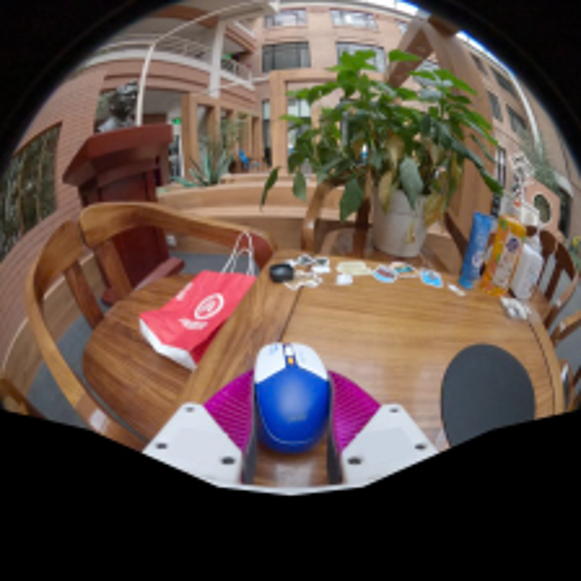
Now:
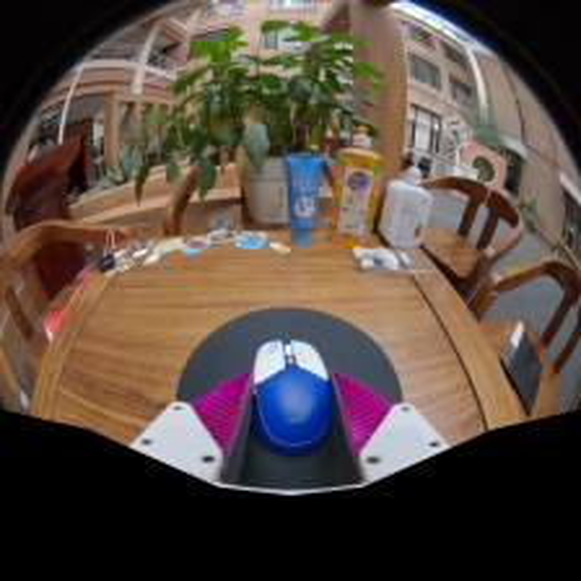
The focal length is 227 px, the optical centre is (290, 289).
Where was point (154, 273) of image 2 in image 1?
[359, 297]
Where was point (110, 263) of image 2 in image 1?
[287, 273]
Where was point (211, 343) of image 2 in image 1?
[454, 371]
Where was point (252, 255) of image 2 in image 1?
[437, 294]
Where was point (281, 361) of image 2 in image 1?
moved
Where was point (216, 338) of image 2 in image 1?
[455, 367]
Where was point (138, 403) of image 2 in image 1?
hidden
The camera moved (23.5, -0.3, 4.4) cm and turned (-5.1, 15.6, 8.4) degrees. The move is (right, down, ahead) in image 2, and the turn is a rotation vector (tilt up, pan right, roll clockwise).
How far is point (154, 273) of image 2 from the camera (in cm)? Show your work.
Match in image 1: (359, 297)
Lens distortion: too large to triangulate
Depth by eye ≈ 32.7 cm
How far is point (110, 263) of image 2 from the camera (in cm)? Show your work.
Match in image 1: (287, 273)
Lens distortion: too large to triangulate
Depth by eye ≈ 32.9 cm
